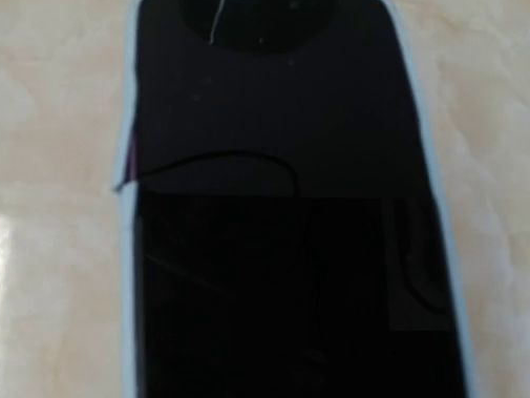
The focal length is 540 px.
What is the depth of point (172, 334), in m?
0.111
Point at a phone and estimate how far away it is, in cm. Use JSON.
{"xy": [296, 323], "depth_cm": 11.4}
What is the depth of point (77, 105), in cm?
13.2
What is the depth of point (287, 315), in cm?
11.5
